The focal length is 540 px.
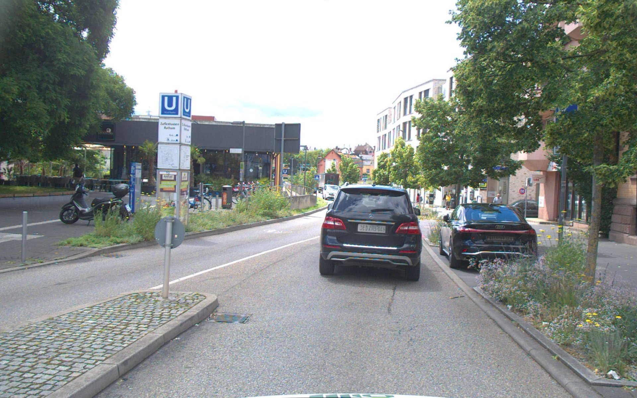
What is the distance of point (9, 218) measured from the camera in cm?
1685

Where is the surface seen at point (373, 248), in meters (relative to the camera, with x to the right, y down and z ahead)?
(0.84, 0.85, 9.08)

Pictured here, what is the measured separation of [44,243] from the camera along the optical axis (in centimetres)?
1231

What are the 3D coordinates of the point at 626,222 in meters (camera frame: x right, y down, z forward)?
(11.13, 0.92, 19.72)

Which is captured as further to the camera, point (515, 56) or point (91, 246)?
point (91, 246)

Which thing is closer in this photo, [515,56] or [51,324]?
[51,324]

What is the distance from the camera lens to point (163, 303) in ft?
22.0

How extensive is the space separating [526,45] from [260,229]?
1506cm

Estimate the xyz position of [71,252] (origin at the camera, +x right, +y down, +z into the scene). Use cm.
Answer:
(-536, 115, 1140)

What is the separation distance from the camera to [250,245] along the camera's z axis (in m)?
14.6

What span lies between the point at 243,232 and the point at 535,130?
502 inches

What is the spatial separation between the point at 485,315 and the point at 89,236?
10000 mm

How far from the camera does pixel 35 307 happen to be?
270 inches

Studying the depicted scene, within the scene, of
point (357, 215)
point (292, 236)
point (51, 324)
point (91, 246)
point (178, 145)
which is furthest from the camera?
point (292, 236)

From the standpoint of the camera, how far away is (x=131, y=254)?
12.2 meters

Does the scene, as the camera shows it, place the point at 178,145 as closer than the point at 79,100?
Yes

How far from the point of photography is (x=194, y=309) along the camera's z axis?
642cm

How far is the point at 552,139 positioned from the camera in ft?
26.7

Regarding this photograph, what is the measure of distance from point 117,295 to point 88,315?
1711 mm

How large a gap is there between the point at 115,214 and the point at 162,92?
14.7ft

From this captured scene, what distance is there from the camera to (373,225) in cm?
929

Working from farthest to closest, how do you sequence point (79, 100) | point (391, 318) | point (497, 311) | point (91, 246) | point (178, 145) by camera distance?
1. point (79, 100)
2. point (178, 145)
3. point (91, 246)
4. point (497, 311)
5. point (391, 318)

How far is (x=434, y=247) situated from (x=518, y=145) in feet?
32.7
